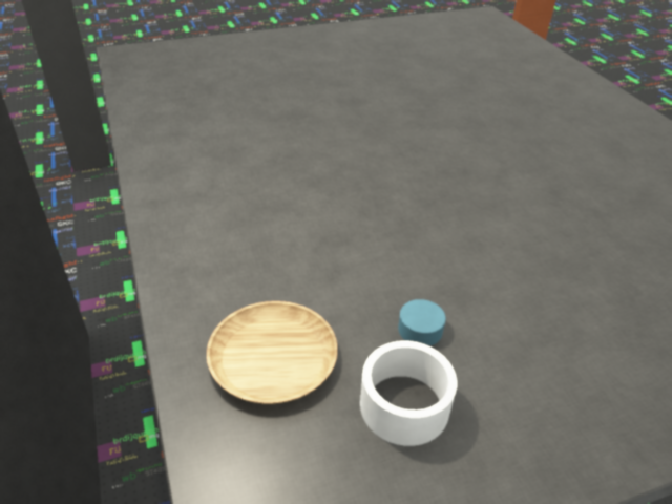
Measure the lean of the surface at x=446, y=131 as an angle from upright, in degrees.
Roughly 90°
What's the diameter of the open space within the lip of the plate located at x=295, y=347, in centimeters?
Roughly 13.4 cm
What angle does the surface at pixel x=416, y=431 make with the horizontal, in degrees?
Roughly 90°
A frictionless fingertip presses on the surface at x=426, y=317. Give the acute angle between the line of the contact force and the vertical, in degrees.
Roughly 0°
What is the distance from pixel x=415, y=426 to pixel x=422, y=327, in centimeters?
Roughly 13.4 cm
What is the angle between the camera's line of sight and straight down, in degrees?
Roughly 49°
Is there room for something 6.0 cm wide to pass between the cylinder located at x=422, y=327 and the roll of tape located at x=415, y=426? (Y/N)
N
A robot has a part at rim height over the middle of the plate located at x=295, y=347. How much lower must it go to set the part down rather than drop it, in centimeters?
Roughly 1.4 cm
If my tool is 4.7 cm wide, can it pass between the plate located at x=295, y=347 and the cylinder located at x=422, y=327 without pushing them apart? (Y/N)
Y
